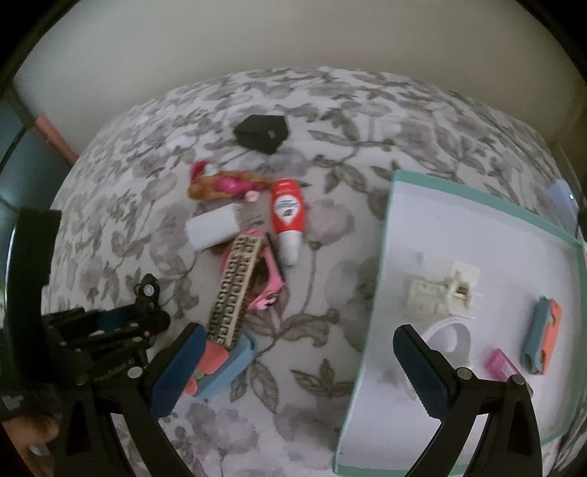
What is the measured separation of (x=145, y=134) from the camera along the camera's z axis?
0.330 meters

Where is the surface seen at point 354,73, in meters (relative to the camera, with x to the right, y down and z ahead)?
(0.099, -0.322, 0.287)

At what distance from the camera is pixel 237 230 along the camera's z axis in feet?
0.542

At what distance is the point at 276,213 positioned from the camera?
18.3 cm

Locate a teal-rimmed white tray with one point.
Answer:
(389, 228)

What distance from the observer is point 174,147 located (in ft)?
0.894

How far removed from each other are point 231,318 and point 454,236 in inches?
7.58

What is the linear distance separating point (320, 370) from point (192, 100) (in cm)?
50.4

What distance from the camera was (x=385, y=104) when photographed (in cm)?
24.3

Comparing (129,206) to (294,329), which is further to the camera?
(129,206)

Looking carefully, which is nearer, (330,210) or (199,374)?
(199,374)

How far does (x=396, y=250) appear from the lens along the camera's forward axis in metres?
0.170

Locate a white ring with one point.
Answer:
(449, 336)

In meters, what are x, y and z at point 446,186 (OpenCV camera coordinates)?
(0.130, -0.062, 0.158)

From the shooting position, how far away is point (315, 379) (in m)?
0.148

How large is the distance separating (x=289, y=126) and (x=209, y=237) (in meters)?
0.176

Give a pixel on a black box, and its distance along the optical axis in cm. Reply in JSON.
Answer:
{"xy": [262, 134], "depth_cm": 20.9}

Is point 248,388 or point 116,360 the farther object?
point 248,388

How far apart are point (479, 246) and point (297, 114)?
258 mm

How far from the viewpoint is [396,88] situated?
0.846 feet
